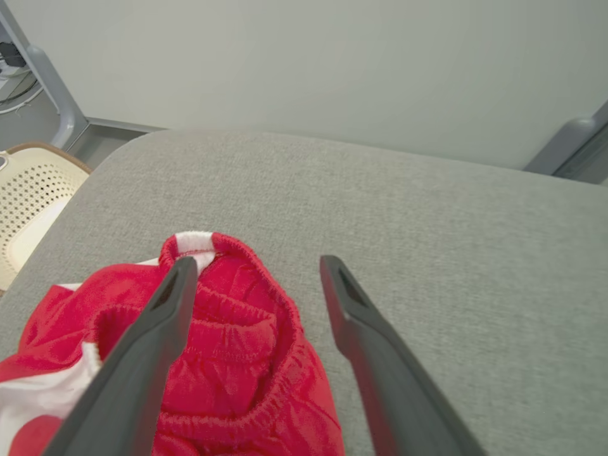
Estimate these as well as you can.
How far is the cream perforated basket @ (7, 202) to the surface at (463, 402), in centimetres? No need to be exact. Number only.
82
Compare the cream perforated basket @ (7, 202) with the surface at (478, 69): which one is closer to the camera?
surface at (478, 69)
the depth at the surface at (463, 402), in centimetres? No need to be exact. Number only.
16
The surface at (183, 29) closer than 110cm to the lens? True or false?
true
